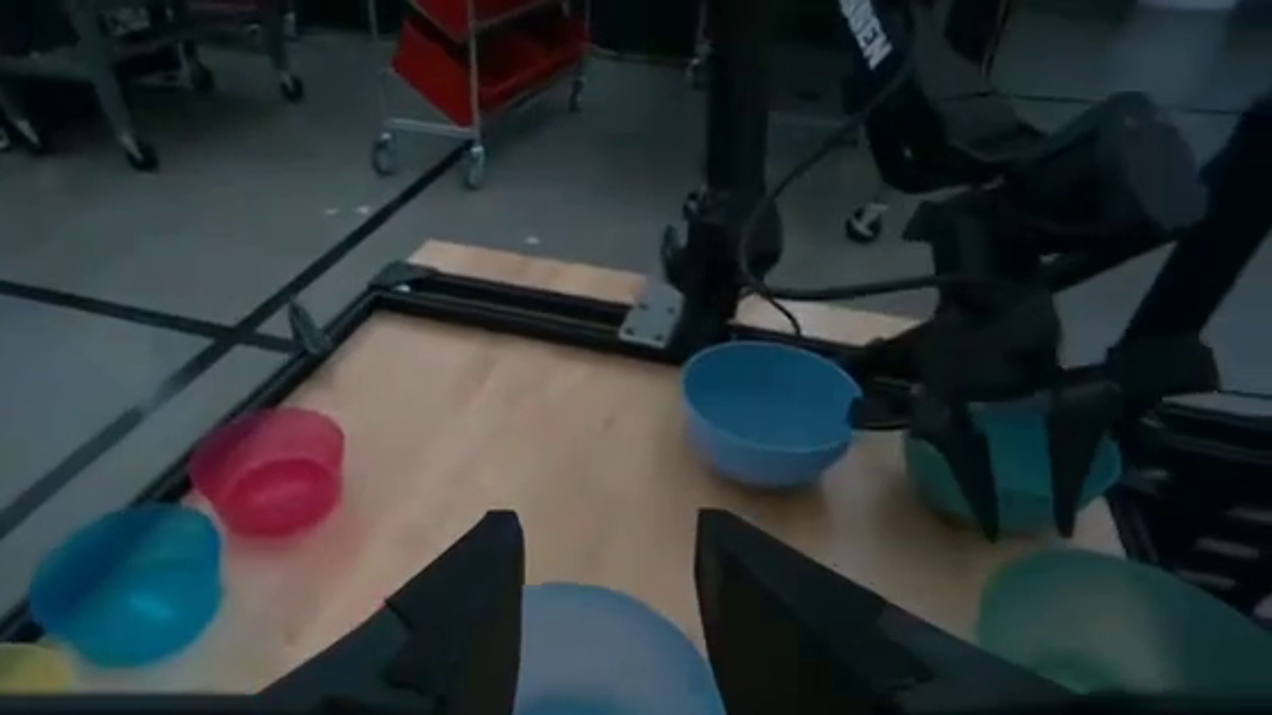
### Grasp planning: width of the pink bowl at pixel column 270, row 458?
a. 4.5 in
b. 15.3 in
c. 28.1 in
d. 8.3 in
a

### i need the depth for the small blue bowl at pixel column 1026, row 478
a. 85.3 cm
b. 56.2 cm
b

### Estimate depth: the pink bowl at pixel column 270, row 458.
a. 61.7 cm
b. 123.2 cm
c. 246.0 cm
a

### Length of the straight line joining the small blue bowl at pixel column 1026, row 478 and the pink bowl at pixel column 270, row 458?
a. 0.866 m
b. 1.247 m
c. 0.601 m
c

